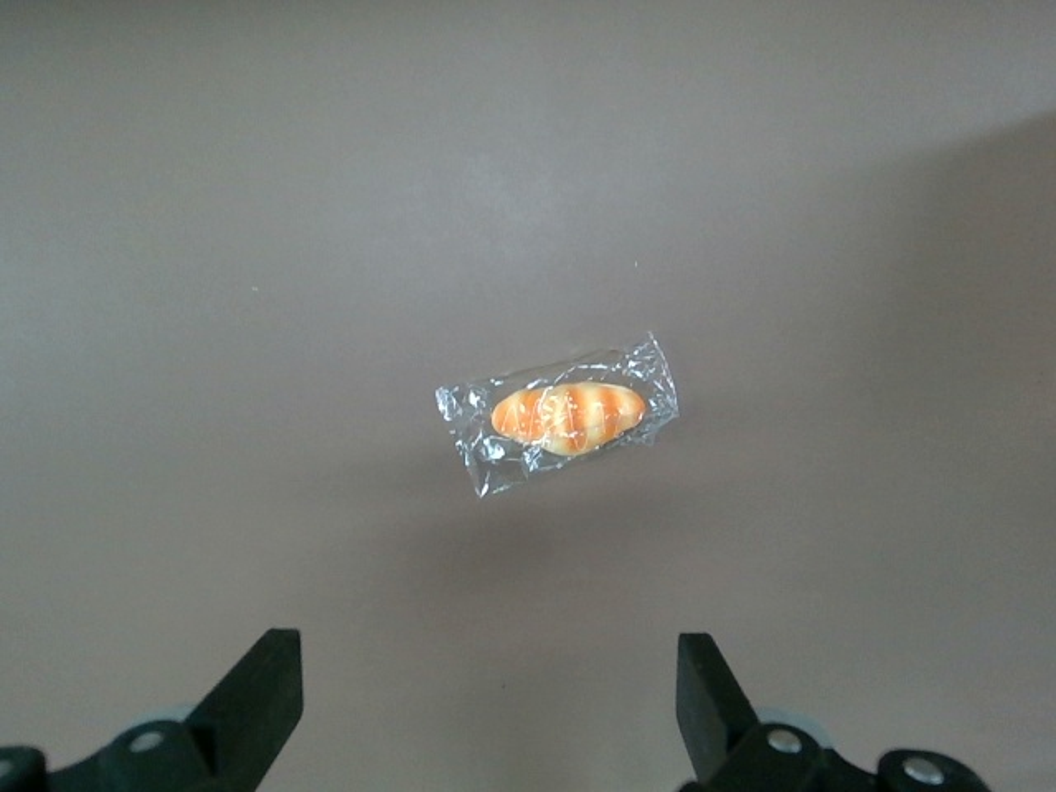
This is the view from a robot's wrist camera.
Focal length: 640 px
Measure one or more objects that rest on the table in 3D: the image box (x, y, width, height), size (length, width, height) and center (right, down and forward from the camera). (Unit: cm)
plastic wrapped bread: [436, 335, 242, 162], [20.0, 10.0, 2.4], [3.1, 1.9, 55.7] cm

